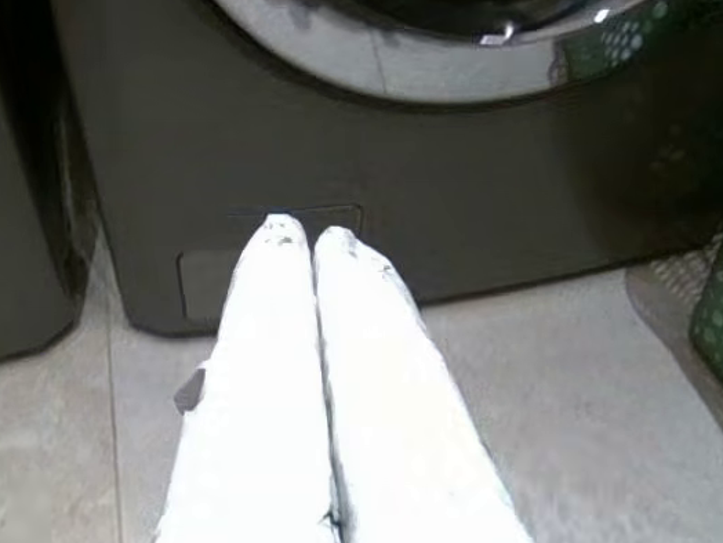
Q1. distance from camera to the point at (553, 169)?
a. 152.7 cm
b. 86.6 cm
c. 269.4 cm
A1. b.

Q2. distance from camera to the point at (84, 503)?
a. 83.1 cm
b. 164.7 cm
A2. a.

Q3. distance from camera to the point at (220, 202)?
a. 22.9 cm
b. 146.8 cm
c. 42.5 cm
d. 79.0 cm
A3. d.

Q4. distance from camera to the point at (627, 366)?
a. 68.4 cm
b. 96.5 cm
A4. b.

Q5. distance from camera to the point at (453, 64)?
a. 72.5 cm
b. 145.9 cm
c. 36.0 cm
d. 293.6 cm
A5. a.

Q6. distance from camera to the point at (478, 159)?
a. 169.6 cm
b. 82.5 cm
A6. b.

